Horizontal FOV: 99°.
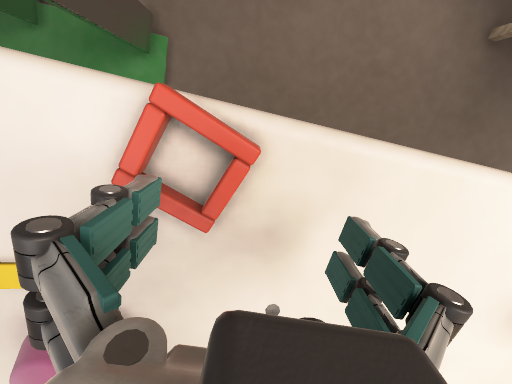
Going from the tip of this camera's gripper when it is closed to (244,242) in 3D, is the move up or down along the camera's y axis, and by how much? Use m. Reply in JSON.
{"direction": "down", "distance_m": 0.023}

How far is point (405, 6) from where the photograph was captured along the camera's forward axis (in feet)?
2.604

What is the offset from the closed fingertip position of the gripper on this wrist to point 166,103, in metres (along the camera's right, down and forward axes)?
(-0.057, -0.085, 0.001)

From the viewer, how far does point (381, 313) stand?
0.360 feet

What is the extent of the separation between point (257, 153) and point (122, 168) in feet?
0.332

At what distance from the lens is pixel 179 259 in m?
0.215

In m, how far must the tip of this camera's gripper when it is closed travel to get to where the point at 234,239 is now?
0.067

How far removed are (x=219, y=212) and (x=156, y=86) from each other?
0.326 ft

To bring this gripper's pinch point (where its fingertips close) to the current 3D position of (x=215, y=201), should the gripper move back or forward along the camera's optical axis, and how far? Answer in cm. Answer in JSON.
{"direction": "forward", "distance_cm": 2.7}

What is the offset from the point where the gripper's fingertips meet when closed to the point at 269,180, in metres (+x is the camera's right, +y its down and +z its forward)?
(0.015, -0.035, 0.041)

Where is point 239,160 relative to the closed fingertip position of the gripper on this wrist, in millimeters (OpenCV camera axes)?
(-9, -48, 18)

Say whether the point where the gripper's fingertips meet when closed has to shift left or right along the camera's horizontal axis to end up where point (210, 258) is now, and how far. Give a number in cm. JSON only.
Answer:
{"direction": "left", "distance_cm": 4.1}

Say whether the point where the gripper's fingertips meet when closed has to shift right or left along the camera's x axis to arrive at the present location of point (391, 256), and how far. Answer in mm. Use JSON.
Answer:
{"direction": "right", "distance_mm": 69}

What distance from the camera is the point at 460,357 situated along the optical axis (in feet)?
0.911

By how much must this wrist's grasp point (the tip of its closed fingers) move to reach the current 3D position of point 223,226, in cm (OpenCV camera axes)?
(-2.7, 0.7, 5.6)

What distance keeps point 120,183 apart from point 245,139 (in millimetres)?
101

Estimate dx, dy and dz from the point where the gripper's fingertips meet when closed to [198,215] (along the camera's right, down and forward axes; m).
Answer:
(-0.043, -0.006, 0.032)

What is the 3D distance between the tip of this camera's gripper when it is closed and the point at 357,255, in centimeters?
6.6

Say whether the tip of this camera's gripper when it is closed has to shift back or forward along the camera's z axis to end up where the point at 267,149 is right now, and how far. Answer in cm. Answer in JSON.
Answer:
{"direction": "forward", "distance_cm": 3.2}

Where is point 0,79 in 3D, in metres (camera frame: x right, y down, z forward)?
(-0.182, -0.080, 0.157)
